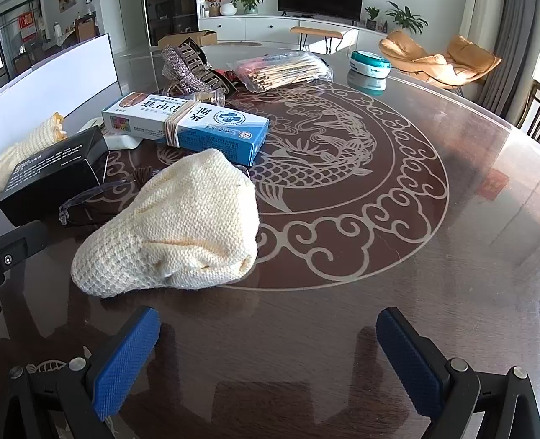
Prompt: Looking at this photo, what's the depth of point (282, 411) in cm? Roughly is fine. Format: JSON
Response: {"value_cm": 9}

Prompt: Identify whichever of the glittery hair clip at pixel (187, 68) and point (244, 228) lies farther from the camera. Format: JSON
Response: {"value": "glittery hair clip at pixel (187, 68)"}

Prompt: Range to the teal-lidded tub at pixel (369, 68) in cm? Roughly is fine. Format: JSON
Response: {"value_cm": 34}

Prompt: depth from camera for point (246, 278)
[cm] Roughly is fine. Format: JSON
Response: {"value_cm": 14}

